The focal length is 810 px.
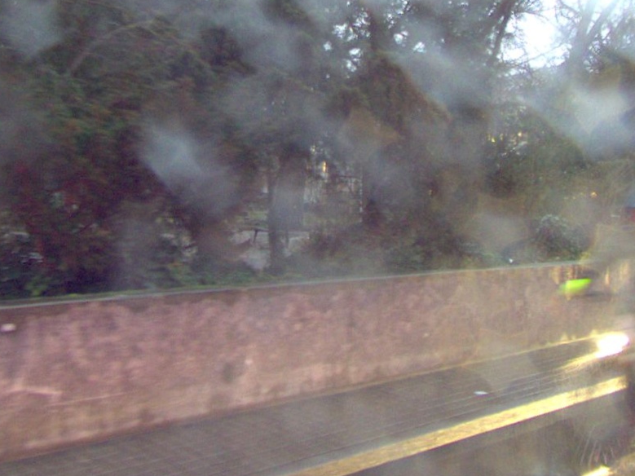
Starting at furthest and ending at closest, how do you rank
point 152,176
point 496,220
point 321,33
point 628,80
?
1. point 628,80
2. point 496,220
3. point 321,33
4. point 152,176

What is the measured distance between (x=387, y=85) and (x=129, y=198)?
3.18m

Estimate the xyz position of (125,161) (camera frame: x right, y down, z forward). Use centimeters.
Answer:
(-149, -57, 613)

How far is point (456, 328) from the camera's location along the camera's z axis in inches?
290

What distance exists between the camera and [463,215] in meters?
9.79

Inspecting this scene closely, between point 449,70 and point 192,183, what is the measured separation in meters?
4.53

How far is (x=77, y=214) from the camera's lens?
599cm

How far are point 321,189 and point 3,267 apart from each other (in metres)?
3.76

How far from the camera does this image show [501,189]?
10381 mm

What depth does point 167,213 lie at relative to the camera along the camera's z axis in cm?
651

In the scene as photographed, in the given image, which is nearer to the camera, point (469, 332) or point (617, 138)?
point (469, 332)

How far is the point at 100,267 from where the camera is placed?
609 cm

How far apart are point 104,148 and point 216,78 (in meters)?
2.17

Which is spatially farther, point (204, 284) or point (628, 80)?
point (628, 80)

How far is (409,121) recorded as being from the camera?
901 centimetres

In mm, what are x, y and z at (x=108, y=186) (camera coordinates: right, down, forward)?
(-1647, -390, 6207)

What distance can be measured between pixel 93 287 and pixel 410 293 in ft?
8.51

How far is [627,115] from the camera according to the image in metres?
21.7

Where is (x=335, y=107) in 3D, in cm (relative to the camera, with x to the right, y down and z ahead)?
(19, -144, 929)

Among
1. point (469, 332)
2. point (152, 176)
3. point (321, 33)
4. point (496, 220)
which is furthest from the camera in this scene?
point (496, 220)

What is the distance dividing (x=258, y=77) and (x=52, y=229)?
3.10 m

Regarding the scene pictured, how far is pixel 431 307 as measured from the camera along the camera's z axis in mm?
7039

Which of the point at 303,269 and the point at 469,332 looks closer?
the point at 469,332
